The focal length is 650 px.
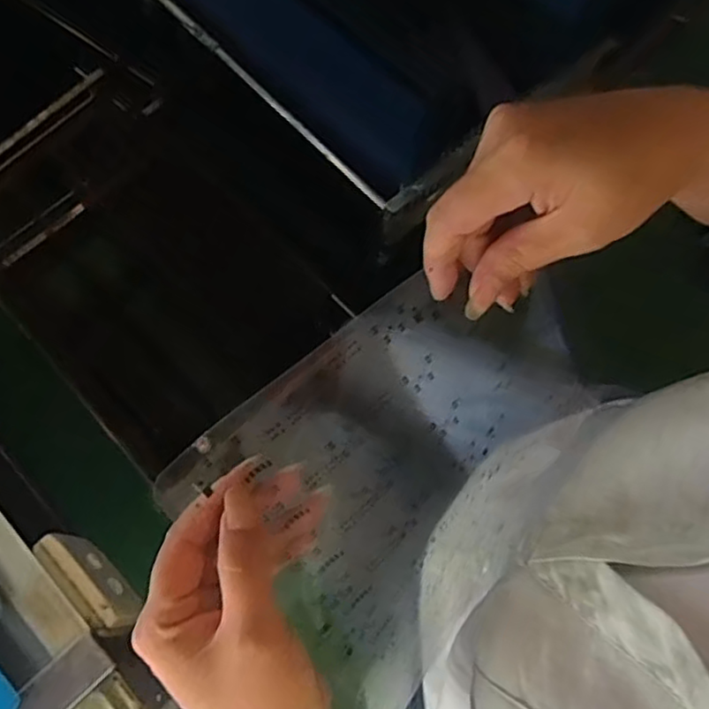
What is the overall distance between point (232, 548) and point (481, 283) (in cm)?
16.2

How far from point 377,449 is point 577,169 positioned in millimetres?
444

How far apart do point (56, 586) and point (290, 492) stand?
25.3cm

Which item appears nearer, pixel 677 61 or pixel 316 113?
pixel 316 113

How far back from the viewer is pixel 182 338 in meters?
1.09

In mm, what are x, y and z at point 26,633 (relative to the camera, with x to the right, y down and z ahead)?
(-222, 189, 425)

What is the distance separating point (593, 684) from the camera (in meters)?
0.24

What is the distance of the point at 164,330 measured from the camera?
1085mm

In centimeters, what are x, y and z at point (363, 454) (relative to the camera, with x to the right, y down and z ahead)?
(0.9, 10.3, 66.8)

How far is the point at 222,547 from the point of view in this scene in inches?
10.30

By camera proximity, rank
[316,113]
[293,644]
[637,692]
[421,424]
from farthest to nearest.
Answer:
[316,113], [421,424], [293,644], [637,692]

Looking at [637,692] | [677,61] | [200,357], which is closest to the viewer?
[637,692]

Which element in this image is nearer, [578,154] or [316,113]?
[578,154]

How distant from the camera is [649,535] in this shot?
26.4cm

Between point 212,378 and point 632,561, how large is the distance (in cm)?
90.5

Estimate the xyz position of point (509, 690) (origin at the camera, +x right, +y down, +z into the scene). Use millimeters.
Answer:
(65, 141, 270)

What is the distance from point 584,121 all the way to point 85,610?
17.51 inches

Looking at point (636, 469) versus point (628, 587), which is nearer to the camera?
point (628, 587)

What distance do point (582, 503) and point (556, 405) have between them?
0.32 metres

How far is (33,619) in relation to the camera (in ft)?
1.41

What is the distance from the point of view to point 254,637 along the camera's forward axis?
0.25 m

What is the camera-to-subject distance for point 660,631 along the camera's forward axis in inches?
9.09

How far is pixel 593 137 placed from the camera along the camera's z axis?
269mm
